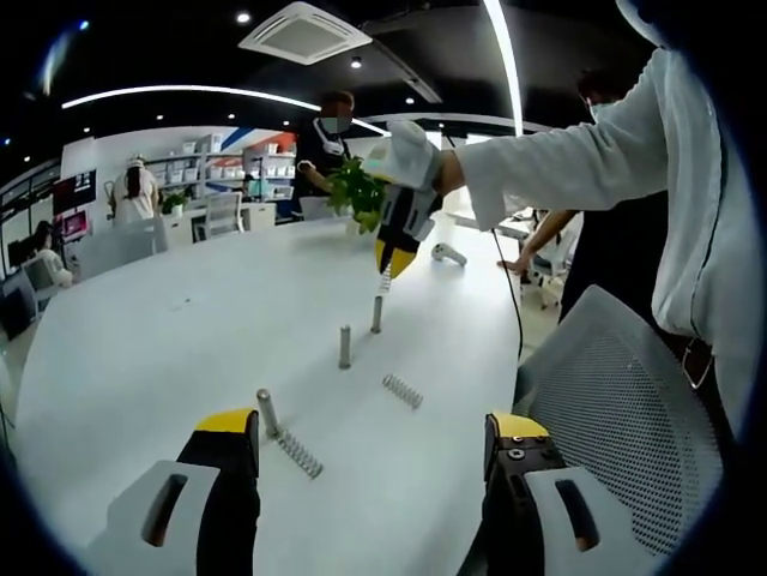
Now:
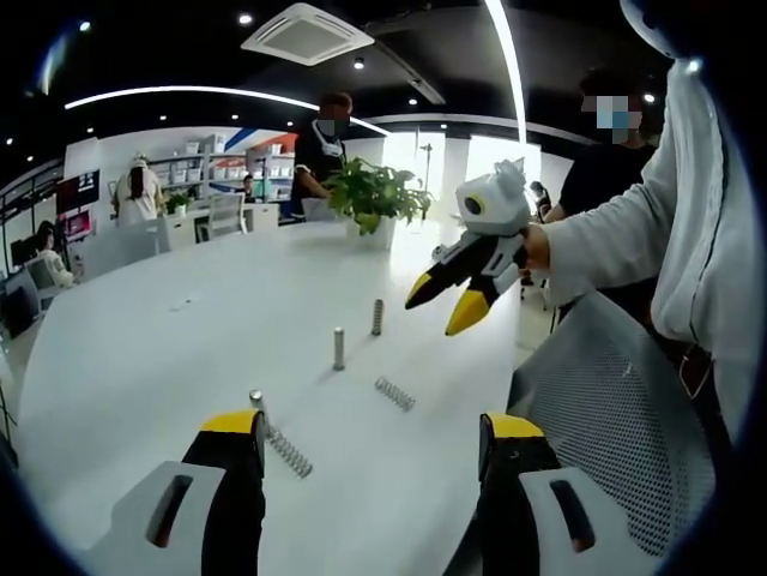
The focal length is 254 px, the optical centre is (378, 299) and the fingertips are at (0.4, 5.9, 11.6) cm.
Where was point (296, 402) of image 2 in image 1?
[303, 400]
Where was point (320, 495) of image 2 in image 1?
[328, 493]
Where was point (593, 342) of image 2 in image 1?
[596, 338]
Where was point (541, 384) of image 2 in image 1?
[544, 381]
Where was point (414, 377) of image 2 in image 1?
[421, 373]
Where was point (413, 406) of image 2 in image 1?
[421, 403]
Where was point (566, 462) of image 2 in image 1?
[572, 458]
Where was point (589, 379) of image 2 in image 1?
[592, 376]
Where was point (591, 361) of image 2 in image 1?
[595, 358]
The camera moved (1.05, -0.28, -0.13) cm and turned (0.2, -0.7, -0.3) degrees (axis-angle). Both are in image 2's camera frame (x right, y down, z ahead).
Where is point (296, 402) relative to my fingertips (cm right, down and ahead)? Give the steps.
Same point in image 1: (303, 400)
Lens distortion: small
Without the rotation = (303, 400) rotated by (-0.2, 0.7, 0.3) degrees = (306, 400)
Shift in x = 306 - 296 = 10 px
Pixels from centre = 306 - 378 = -72 px
Depth = (focal length * move right - pixels from centre * move ahead) / shift = (254 * 1.05 - (-72) * (-0.13)) / 10 = (266.7 - 9.36) / 10 = 257.34 / 10 = 25.7 cm
Right of the camera ~ -9.2 cm
Down from the camera ~ 11.6 cm
Offset = (right, down, depth) - fingertips = (-9.2, 11.6, 25.7) - (0.4, 5.9, 11.6) = (-9.6, 5.7, 14.1) cm
Between the fingers? no
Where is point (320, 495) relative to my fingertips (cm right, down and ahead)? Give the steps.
Same point in image 1: (328, 493)
Lens distortion: too large to triangulate
Estimated depth ~ 16.1 cm
Right of the camera ~ -4.8 cm
Down from the camera ~ 16.2 cm
Offset = (right, down, depth) - fingertips = (-4.8, 16.2, 16.1) - (0.4, 5.9, 11.6) = (-5.2, 10.3, 4.5) cm
Between the fingers? no
